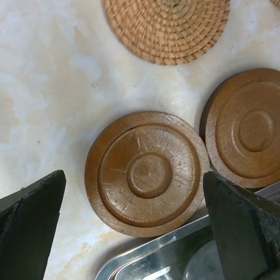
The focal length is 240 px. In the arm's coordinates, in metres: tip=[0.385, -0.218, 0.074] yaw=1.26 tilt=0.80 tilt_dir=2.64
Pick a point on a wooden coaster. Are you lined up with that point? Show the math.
Wooden coaster: pixel (147, 173)
Where the gripper would land, going straight down: (123, 165)
Gap right in the picture ≈ 0.020 m
Gap up in the picture ≈ -0.008 m
Picture right, in the arm's axes = (cos(yaw), sin(yaw)) = (cos(1.26), sin(1.26)) = (0.306, 0.952)
Picture up, in the arm's axes = (-sin(yaw), cos(yaw)) = (-0.952, 0.306)
Move = gap right × picture right + gap up × picture up = 0.020 × (0.306, 0.952) + (-0.008) × (-0.952, 0.306) = (0.014, 0.017) m
Goal = tip + move = (0.385, -0.218) + (0.014, 0.017) = (0.399, -0.201) m
Distance to move = √(0.014² + 0.017²) = 0.022 m
Lined up (within 0.02 m)? 0.022 ≥ 0.02, so no
